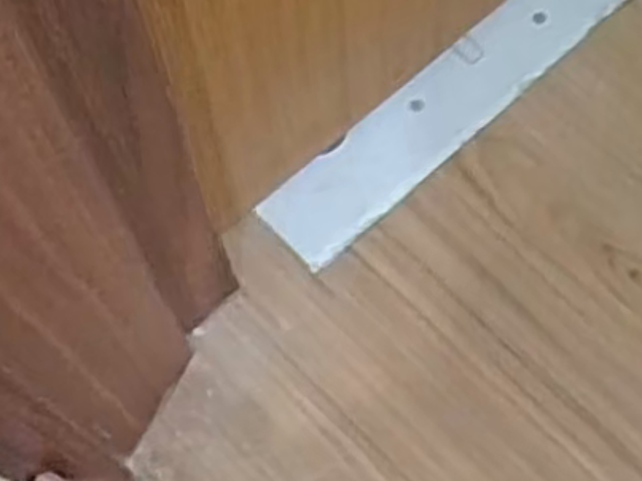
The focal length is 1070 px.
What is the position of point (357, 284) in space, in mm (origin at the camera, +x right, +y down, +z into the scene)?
(22, 26, 643)

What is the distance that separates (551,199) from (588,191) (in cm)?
2.4

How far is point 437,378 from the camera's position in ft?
2.025

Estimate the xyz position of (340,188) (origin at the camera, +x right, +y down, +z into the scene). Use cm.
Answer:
(1.2, -3.2, 66.1)

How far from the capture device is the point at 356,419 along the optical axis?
1.999ft

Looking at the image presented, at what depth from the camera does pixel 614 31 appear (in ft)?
2.264

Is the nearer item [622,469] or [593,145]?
[622,469]

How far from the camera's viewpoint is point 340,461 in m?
0.600

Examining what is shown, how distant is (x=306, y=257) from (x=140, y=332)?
0.149m

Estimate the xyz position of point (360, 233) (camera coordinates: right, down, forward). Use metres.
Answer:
(0.024, -0.004, 0.654)

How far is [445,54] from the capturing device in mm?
698

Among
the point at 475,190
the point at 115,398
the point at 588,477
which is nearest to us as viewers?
the point at 115,398

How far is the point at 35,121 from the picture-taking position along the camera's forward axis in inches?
13.80

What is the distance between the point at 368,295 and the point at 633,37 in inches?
9.65

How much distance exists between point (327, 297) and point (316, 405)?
0.218ft

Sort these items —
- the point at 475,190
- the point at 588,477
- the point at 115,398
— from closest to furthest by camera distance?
1. the point at 115,398
2. the point at 588,477
3. the point at 475,190

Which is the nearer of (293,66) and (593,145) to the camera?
(293,66)

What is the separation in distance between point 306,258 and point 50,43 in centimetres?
32.4

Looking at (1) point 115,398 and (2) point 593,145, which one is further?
(2) point 593,145

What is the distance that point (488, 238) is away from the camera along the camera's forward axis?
64.6cm

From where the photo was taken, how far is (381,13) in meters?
0.589

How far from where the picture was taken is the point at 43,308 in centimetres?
41.0

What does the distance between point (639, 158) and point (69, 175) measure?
39.7 centimetres
